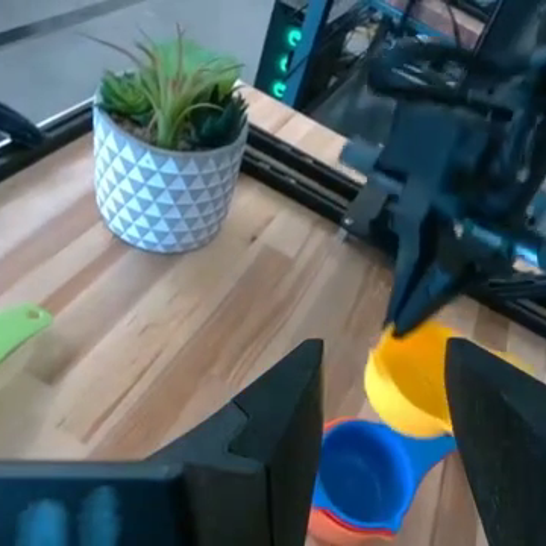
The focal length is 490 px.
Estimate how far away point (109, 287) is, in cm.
44.5
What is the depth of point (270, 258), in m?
0.537
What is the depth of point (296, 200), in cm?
61.2
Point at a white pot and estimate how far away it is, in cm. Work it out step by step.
Location: (166, 188)
Opposite edges: (95, 175), (232, 193)
Apparent span = sqrt((232 - 95)^2 + (193 - 175)^2) = 138 px
Actual span ≈ 12.2 cm
Distance from the camera = focal length * actual span / apparent span = 490 * 12.2 / 138 = 43.3 cm
